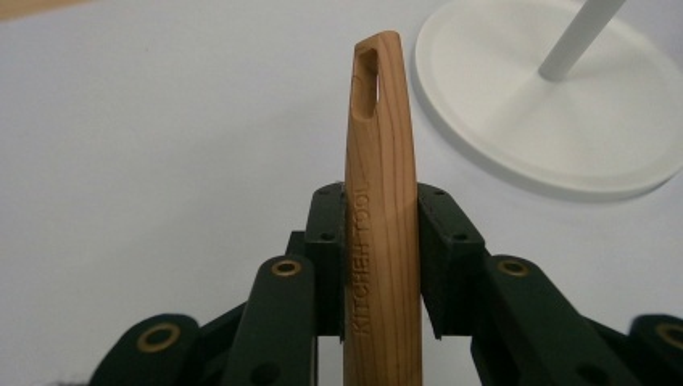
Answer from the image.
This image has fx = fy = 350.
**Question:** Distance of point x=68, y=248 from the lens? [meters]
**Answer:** 0.18

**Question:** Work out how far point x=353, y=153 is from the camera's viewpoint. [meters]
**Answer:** 0.09

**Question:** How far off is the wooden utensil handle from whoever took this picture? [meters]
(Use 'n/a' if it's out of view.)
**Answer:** 0.09

